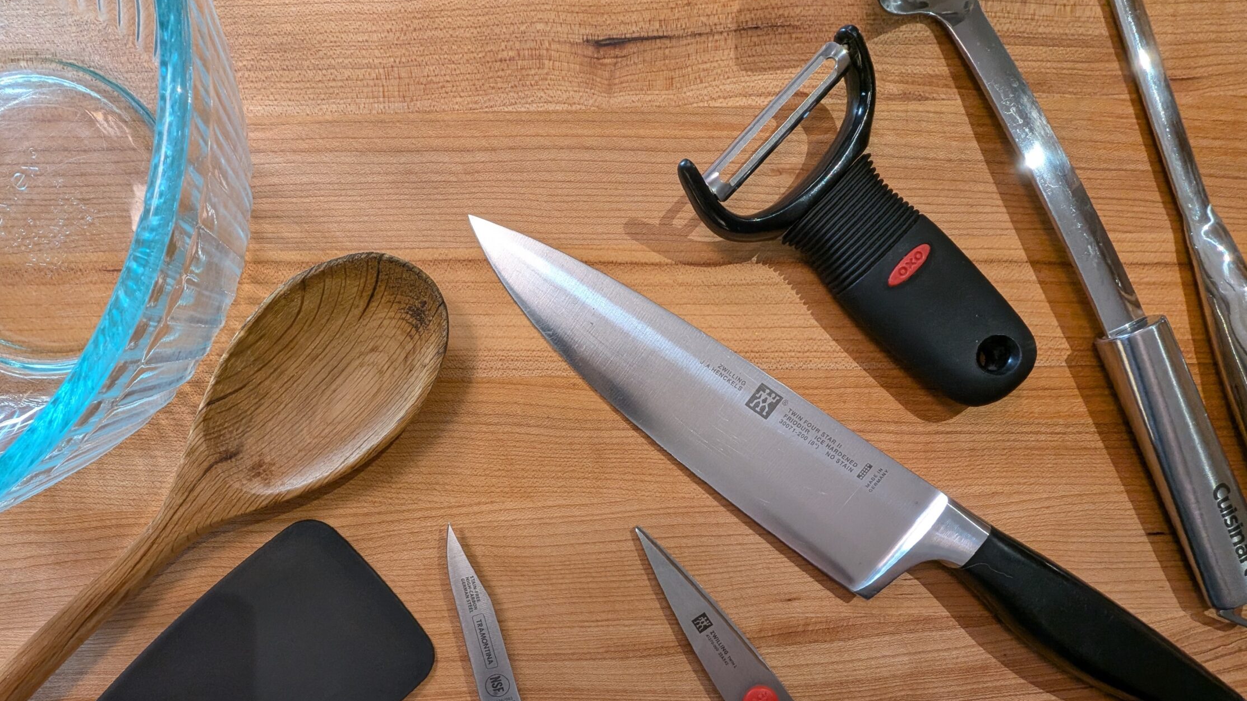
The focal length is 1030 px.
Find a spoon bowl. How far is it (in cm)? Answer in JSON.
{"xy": [332, 393], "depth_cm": 37.5}
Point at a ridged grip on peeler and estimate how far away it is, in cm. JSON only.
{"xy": [912, 290], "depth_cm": 36.2}
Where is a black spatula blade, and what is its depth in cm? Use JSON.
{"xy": [245, 696], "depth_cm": 37.8}
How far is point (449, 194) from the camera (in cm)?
38.4
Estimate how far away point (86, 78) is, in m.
0.367
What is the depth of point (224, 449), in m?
0.371
